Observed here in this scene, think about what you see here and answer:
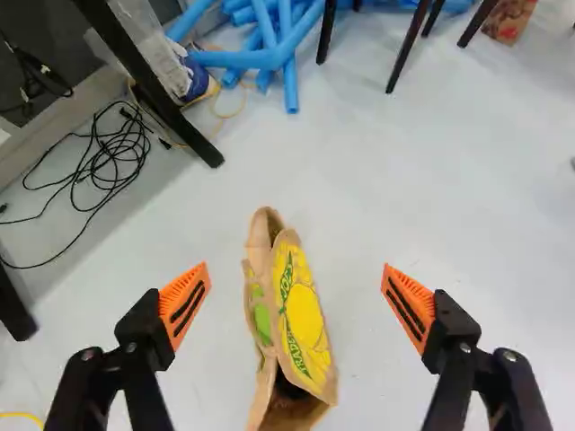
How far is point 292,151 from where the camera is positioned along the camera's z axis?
2.888ft

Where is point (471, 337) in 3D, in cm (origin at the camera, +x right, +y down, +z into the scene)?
(9.0, 5.9, 10.9)

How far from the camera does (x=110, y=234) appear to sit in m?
0.796

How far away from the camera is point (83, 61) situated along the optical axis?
78.8cm

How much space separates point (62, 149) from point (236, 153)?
777 mm

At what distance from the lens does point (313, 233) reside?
79.0 centimetres

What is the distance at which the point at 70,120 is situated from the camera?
891 mm

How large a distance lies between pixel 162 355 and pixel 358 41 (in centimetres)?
139.9

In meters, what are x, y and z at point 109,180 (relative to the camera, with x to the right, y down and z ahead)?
(-0.763, -0.176, 0.855)

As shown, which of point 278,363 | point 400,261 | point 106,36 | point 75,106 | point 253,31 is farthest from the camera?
point 253,31

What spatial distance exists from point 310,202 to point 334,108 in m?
0.456

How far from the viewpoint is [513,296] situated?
0.717m

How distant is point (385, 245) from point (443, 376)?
2.397 ft

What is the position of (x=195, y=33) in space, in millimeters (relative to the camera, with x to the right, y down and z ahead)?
(-479, -899, 984)

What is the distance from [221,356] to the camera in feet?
2.244

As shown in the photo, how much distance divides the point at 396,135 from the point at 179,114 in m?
0.862

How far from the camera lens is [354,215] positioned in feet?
2.645

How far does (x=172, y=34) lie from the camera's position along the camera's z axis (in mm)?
877

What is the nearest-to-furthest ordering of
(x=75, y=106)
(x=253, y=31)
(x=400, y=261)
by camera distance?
(x=400, y=261) < (x=75, y=106) < (x=253, y=31)

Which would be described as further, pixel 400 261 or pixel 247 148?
pixel 247 148

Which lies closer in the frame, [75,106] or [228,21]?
[75,106]

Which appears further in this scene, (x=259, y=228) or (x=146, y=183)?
(x=146, y=183)

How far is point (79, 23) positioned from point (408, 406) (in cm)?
168.7
